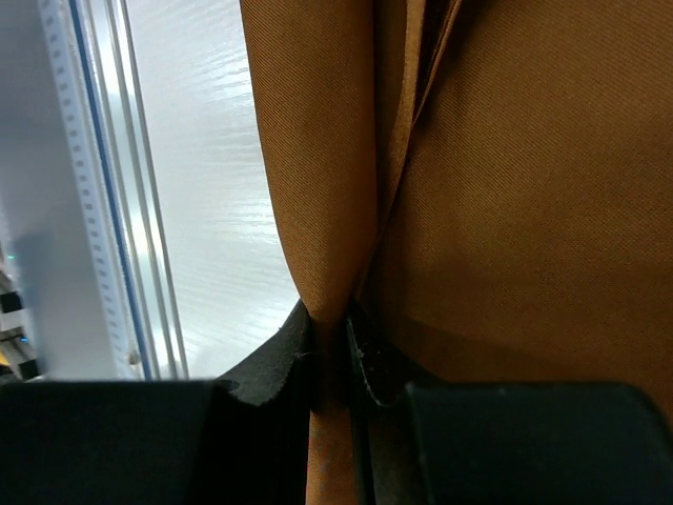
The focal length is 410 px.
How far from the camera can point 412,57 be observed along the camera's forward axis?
10.9 cm

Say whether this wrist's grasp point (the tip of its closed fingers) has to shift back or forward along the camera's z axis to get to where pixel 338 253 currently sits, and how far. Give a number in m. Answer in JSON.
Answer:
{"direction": "back", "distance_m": 0.030}

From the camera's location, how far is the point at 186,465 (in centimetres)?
3.3

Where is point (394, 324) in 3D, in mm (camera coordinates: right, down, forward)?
(20, 23, 136)

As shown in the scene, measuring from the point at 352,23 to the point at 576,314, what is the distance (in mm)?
96

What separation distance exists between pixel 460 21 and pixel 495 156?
0.035 meters

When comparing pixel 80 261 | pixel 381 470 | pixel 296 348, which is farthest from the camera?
pixel 80 261

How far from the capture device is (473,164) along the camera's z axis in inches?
4.26

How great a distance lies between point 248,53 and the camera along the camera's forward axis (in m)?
0.122

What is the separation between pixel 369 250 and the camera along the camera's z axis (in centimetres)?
12.9

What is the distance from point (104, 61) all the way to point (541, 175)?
0.258 meters

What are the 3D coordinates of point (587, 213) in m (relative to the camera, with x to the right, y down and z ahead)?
(0.058, -0.009, 0.094)

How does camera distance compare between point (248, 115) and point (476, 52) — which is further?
point (248, 115)

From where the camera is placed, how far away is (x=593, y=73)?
0.088 meters

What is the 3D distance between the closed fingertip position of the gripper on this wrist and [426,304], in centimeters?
3.8

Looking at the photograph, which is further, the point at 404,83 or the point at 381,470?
the point at 404,83

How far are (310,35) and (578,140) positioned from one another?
0.239ft

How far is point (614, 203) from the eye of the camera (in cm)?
9.1

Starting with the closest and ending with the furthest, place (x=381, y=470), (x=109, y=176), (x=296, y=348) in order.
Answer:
(x=381, y=470) < (x=296, y=348) < (x=109, y=176)

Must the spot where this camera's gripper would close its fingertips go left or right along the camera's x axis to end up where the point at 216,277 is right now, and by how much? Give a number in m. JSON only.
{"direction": "left", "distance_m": 0.061}

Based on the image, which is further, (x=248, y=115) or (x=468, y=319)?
(x=248, y=115)

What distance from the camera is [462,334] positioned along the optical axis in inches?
4.75

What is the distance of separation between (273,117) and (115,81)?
0.180 m

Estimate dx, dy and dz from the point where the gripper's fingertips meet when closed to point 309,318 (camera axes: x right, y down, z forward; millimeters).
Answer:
(-6, -1, -23)

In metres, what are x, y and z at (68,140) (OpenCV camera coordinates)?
(-0.207, -0.088, 0.317)

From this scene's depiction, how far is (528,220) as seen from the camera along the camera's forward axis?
10.2cm

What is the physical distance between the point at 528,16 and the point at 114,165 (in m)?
0.261
